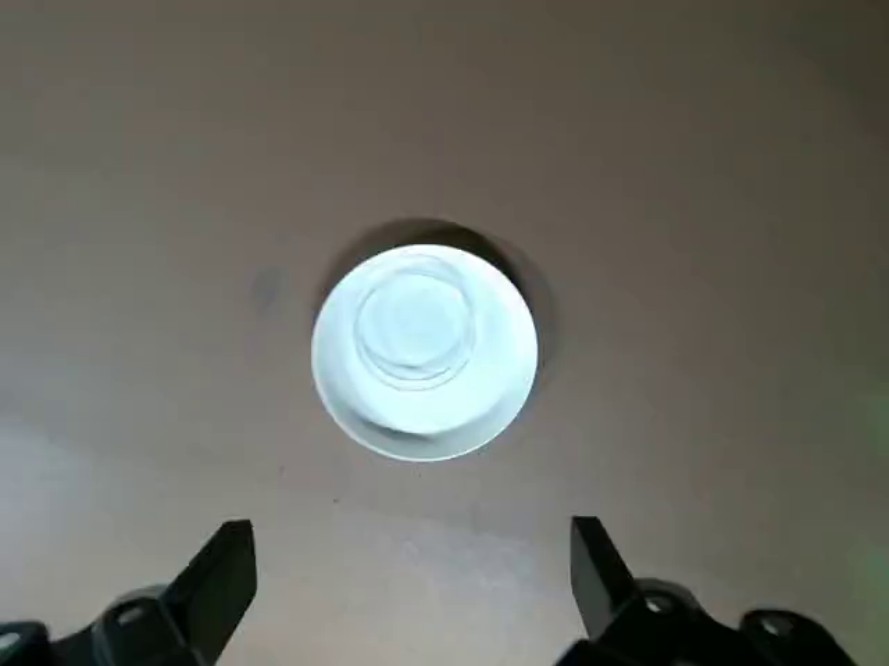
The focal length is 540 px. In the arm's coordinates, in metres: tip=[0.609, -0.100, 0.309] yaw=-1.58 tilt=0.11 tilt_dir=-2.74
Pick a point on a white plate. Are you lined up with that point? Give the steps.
White plate: pixel (424, 339)
Going straight down, the gripper lands at: (421, 323)
Offset right in the picture ~ 0.003 m
Offset up in the picture ~ -0.014 m
Picture right, in the arm's axes = (cos(yaw), sin(yaw)) = (cos(-1.58), sin(-1.58)) = (-0.009, -1.000)
Picture up, in the arm's axes = (-sin(yaw), cos(yaw)) = (1.000, -0.009)
Move = offset right * picture right + offset up * picture up = 0.003 * (-0.009, -1.000) + (-0.014) * (1.000, -0.009) = (-0.014, -0.003) m
Target = tip + move = (0.609, -0.100) + (-0.014, -0.003) = (0.595, -0.103) m
Length of the move = sqrt((-0.014)**2 + (-0.003)**2) = 0.014 m
Lined up (within 0.02 m)? 0.014 < 0.02, so yes
